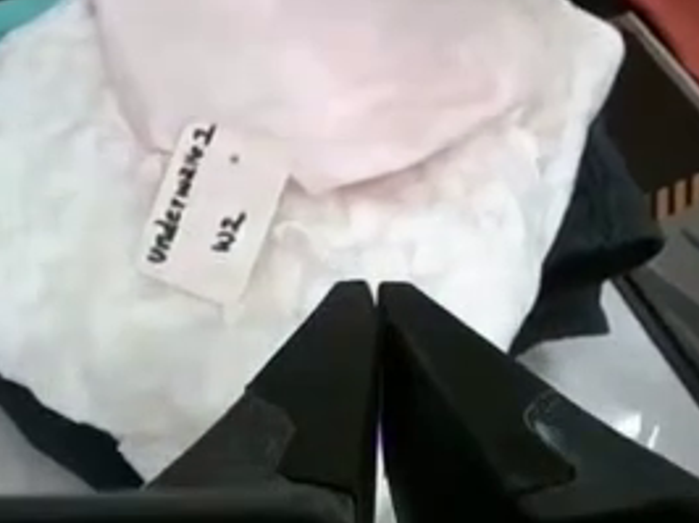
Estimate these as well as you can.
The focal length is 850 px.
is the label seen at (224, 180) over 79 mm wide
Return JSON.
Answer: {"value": false}
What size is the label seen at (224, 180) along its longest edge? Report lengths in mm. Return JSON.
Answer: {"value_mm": 55}
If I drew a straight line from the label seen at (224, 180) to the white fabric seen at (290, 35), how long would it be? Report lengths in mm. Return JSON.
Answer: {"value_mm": 58}
